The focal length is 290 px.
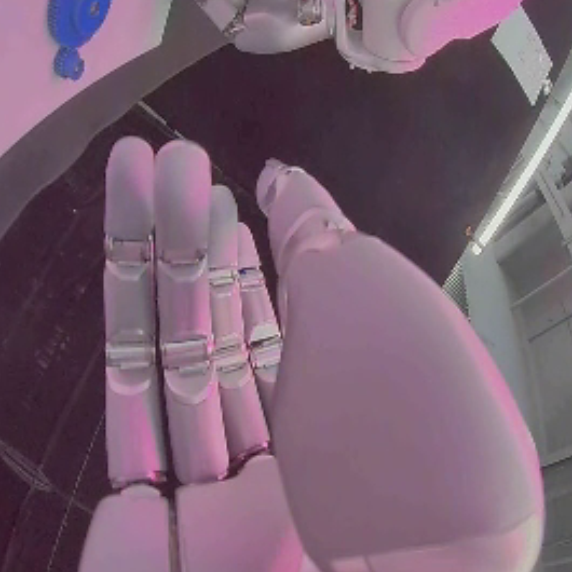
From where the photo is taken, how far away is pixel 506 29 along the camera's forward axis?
2.241ft

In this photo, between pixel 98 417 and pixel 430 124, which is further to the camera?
pixel 430 124

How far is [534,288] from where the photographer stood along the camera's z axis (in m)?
2.354

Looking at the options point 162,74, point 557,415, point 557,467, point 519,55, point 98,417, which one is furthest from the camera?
point 557,415

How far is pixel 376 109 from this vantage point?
33.60 inches

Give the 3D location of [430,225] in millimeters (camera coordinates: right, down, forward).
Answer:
(545, -184, 1002)

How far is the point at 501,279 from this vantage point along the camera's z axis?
8.809ft

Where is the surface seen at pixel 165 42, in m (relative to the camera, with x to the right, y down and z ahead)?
(-0.161, -0.243, 0.305)

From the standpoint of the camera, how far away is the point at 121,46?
233 mm

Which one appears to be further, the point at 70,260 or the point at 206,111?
the point at 206,111

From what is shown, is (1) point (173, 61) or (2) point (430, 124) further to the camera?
(2) point (430, 124)

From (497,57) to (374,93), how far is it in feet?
1.641

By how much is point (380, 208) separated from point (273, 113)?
460 mm

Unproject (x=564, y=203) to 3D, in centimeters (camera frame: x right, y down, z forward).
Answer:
(245.5, -58.6, 177.8)

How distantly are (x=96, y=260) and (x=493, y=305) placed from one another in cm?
283.1

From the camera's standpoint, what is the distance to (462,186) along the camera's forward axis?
3.069ft

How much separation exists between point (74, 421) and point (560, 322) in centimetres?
342.2

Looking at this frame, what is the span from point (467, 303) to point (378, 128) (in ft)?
4.931

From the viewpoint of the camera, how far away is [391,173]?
36.95 inches

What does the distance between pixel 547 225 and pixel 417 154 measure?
8.631 feet

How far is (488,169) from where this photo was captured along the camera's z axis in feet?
2.960

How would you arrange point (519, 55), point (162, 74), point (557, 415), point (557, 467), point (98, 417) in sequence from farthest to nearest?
1. point (557, 415)
2. point (557, 467)
3. point (519, 55)
4. point (98, 417)
5. point (162, 74)

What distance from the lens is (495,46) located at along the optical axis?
71.8cm
